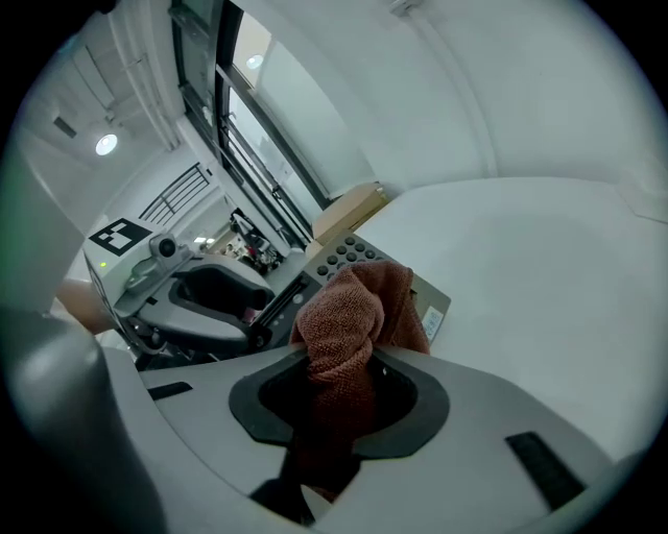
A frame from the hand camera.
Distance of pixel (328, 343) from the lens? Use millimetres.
77 millimetres from the camera.
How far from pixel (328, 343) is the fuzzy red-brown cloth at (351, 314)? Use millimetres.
My estimate is 20 millimetres.
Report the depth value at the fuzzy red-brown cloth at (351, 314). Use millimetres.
Roughly 83 millimetres from the viewpoint.
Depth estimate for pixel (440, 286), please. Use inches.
It's 7.2 inches away.
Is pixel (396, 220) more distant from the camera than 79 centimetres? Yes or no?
No.
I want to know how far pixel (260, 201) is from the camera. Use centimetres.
Pixel (260, 201) sits about 287.3 centimetres away.
